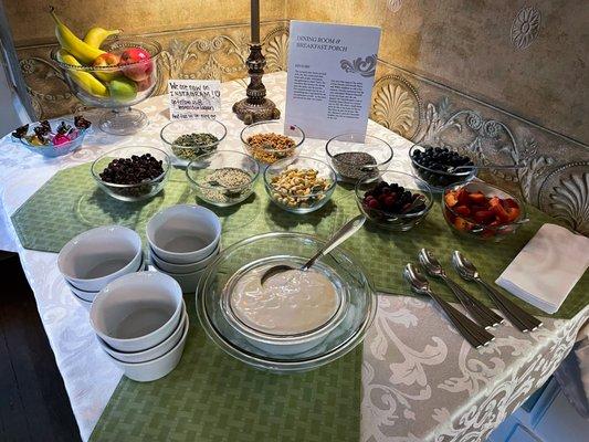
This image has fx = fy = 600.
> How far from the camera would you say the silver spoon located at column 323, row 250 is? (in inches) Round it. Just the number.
33
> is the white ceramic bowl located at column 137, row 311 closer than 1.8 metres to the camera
Yes
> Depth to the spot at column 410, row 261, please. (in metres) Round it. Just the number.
0.89
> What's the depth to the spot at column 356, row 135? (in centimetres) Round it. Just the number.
117
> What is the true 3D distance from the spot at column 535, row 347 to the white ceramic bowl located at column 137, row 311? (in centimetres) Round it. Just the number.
51
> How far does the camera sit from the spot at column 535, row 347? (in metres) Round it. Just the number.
0.78
